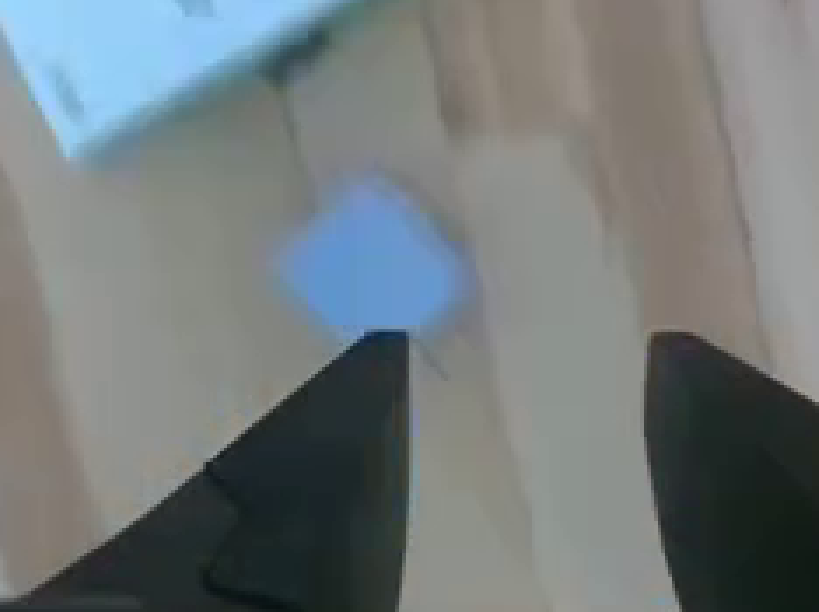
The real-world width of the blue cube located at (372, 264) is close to 46 millimeters.
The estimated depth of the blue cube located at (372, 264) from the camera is 314 millimeters.
